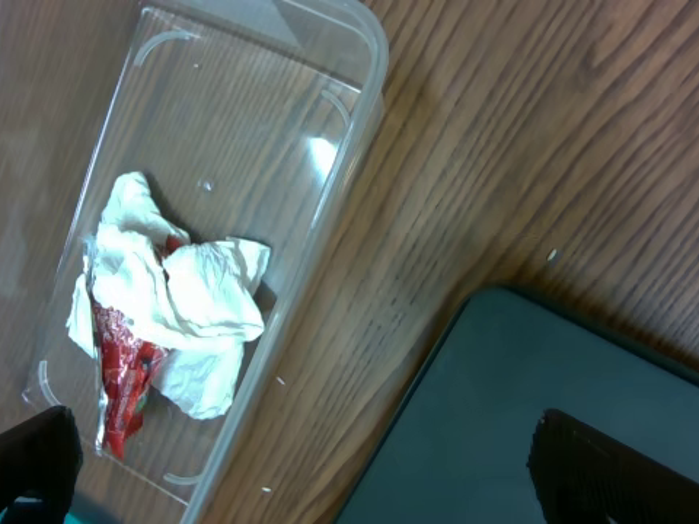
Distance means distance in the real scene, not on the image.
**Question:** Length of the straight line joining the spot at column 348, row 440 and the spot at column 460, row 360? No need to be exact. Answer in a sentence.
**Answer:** The estimated distance from the spot at column 460, row 360 to the spot at column 348, row 440 is 0.08 m.

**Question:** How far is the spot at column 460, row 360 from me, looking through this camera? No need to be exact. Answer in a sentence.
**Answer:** From the lens, the spot at column 460, row 360 is about 0.26 m away.

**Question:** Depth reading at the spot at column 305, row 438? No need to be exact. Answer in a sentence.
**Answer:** Measured from the camera, the spot at column 305, row 438 is 0.29 m away.

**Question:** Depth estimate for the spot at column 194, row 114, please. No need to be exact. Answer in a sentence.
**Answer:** In this image, the depth of the spot at column 194, row 114 is roughly 0.27 m.

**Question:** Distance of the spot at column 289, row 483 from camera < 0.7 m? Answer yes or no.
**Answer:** Yes

